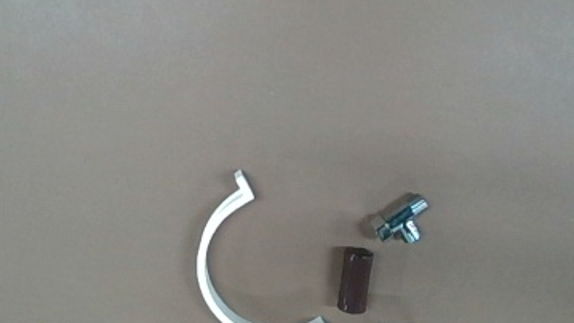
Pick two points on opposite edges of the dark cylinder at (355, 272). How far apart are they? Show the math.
True size ≈ 6.6 cm
Edges: (351, 313), (359, 248)
Size in the image = sqrt((359 - 351)^2 + (313 - 248)^2) = 65 px
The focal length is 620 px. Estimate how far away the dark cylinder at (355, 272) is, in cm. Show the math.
Depth = focal length * true size / size in the image = 620 * 6.6 / 65 = 63.0 cm
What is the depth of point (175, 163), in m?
0.610
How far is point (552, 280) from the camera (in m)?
0.657
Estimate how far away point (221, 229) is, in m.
0.621
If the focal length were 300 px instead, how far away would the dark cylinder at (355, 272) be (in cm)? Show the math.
Depth = focal length * true size / size in the image = 300 * 6.6 / 65 = 30.5 cm
